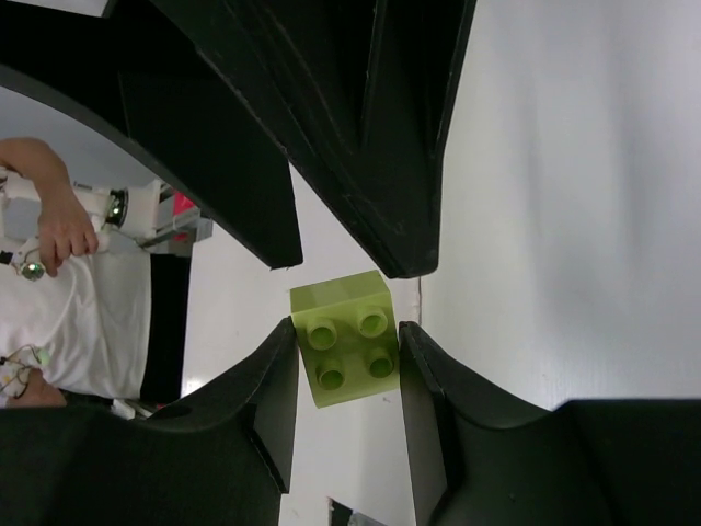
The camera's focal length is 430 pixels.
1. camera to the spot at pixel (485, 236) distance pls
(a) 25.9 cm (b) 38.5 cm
(b) 38.5 cm
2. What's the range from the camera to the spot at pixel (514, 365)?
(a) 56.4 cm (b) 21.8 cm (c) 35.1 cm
(c) 35.1 cm
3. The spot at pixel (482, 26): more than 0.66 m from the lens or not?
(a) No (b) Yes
(a) No
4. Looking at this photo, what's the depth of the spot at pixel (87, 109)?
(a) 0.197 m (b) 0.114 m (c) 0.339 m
(b) 0.114 m
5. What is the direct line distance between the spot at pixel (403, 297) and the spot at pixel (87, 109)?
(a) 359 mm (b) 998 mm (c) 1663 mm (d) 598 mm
(a) 359 mm
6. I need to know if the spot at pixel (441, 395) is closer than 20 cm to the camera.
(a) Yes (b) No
(a) Yes
